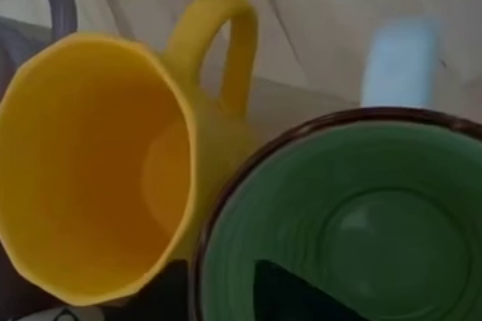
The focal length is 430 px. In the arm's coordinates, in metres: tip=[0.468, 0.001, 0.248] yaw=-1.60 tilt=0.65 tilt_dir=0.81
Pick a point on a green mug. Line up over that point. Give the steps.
Green mug: at (406, 251)
Going straight down, the gripper lands at: (230, 283)
Error right in the picture ≈ 0.038 m
Error up in the picture ≈ 0.007 m
Picture right, in the arm's axes = (cos(yaw), sin(yaw)) = (cos(-1.60), sin(-1.60)) = (-0.029, -1.000)
Picture up, in the arm's axes = (-sin(yaw), cos(yaw)) = (1.000, -0.029)
Move = error right × picture right + error up × picture up = 0.038 × (-0.029, -1.000) + 0.007 × (1.000, -0.029) = (0.006, -0.038) m
New position = tip + move = (0.468, 0.001) + (0.006, -0.038) = (0.474, -0.037) m
Length of the move = √(0.006² + (-0.038)²) = 0.038 m
Lined up to begin with (within 0.02 m)? 0.038 ≥ 0.02, so no
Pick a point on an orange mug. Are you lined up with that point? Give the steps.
Orange mug: at (100, 164)
Going straight down, the gripper lands at: (230, 283)
Error right in the picture ≈ -0.089 m
Error up in the picture ≈ 0.045 m
Picture right, in the arm's axes = (cos(yaw), sin(yaw)) = (cos(-1.60), sin(-1.60)) = (-0.029, -1.000)
Picture up, in the arm's axes = (-sin(yaw), cos(yaw)) = (1.000, -0.029)
Move = error right × picture right + error up × picture up = -0.089 × (-0.029, -1.000) + 0.045 × (1.000, -0.029) = (0.048, 0.088) m
New position = tip + move = (0.468, 0.001) + (0.048, 0.088) = (0.516, 0.089) m
Length of the move = √(0.048² + 0.088²) = 0.100 m
Lined up (within 0.02 m)? 0.100 ≥ 0.02, so no
